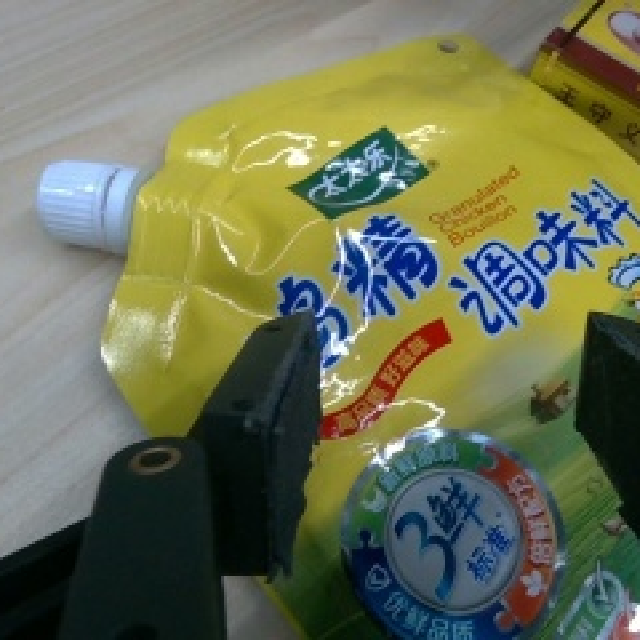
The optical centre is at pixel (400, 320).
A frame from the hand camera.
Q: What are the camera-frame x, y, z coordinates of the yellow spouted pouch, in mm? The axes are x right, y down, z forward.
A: (-2, -31, 146)
